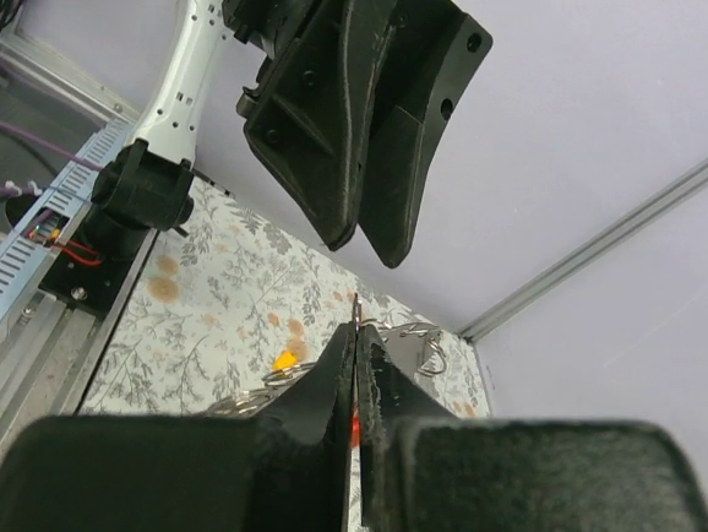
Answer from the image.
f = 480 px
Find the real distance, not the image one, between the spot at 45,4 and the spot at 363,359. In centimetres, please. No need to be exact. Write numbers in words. Eighty centimetres.
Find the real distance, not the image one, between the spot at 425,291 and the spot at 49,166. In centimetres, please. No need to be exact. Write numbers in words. Seventy-three centimetres.
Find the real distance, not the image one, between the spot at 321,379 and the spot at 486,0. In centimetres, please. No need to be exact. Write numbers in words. Seventy-four centimetres.
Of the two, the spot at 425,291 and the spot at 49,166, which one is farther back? The spot at 425,291.
